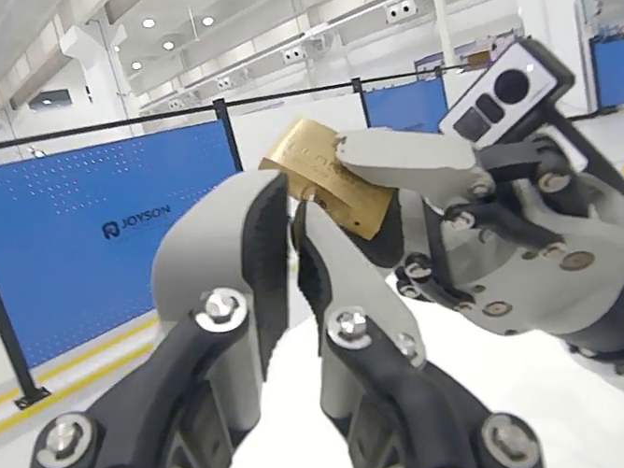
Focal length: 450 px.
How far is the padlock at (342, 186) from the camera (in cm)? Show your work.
Actual size ≈ 4.5 cm
Edge pixels: (281, 136), (383, 220)
Size in the image = √((383 − 281)² + (220 − 136)²) = 132 px
Distance = focal length × actual size / size in the image = 450 × 4.5 / 132 = 15.3 cm
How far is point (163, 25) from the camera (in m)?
7.031
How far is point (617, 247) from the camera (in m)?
0.157
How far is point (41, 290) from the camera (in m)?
2.035
